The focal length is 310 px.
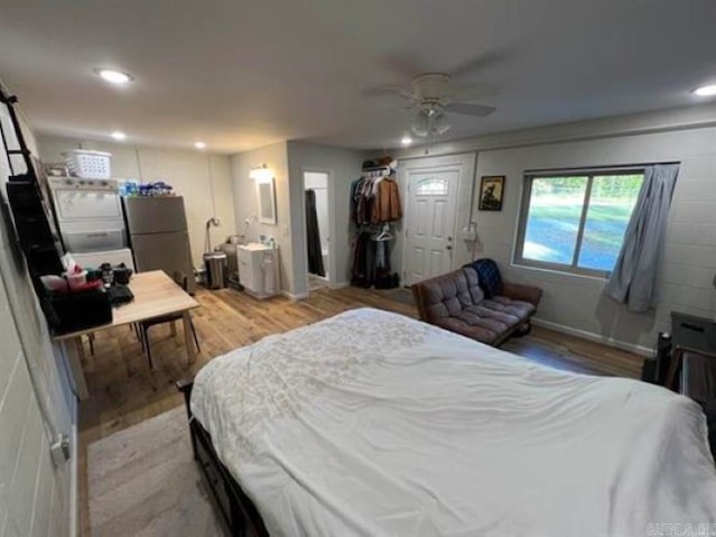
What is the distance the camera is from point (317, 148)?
4658mm

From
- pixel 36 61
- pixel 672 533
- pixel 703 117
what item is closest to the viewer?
pixel 672 533

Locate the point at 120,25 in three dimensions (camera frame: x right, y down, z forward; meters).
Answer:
(-1.11, -1.14, 1.44)

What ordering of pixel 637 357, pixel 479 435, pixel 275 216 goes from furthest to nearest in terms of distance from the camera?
1. pixel 275 216
2. pixel 637 357
3. pixel 479 435

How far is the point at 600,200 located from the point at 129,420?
4803 millimetres

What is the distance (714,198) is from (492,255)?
6.56ft

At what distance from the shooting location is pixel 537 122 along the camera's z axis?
3.25 meters

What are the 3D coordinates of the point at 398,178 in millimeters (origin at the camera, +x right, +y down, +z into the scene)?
(680, -1508, 5163)

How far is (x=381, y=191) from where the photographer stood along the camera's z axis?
4937 mm

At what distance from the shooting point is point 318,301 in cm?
478

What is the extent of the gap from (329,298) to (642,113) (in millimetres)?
4176

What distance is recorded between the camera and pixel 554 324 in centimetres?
372

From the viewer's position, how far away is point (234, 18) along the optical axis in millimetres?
1398

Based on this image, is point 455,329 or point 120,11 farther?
point 455,329

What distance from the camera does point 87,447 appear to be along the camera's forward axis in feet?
6.45

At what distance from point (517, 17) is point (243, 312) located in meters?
4.09

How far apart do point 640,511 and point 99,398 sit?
327 cm

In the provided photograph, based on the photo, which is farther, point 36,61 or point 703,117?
point 703,117

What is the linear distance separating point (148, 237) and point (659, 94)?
5.81 metres

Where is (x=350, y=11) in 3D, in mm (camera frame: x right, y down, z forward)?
(-34, -1129, 1349)

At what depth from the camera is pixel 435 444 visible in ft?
3.69

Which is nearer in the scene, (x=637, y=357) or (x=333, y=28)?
(x=333, y=28)

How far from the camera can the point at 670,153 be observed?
280cm
